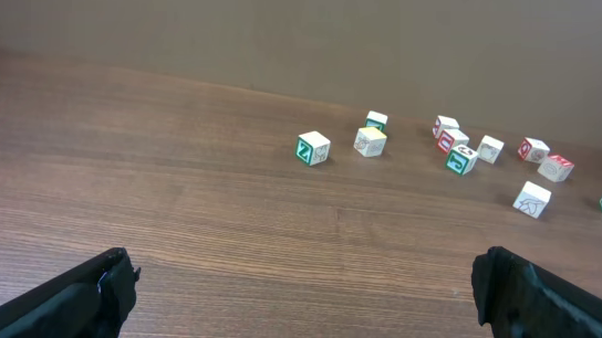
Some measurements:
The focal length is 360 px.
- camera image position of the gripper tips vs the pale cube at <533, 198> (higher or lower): lower
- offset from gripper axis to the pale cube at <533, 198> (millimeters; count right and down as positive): 279, 188
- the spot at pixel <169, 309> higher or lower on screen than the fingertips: lower
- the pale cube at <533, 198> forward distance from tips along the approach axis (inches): 11.6
